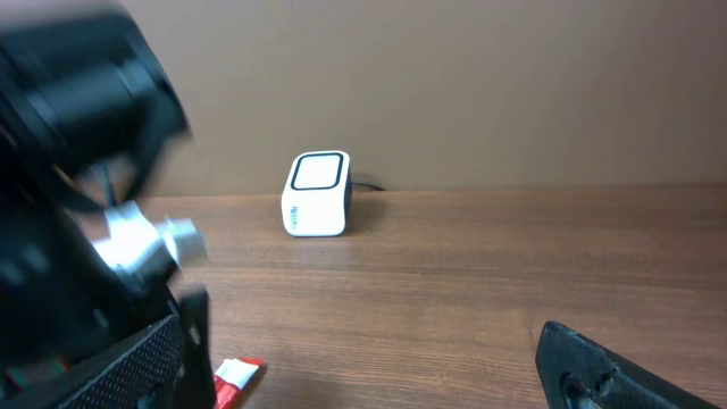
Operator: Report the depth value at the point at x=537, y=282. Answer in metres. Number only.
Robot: 0.388
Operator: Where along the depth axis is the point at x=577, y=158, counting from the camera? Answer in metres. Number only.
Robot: 0.564
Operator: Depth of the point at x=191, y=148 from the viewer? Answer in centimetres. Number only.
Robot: 67.5
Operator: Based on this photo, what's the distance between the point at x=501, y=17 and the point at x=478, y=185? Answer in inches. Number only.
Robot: 9.9
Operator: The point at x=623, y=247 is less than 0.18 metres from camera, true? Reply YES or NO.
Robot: NO
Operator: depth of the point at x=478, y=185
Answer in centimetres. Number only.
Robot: 61.2
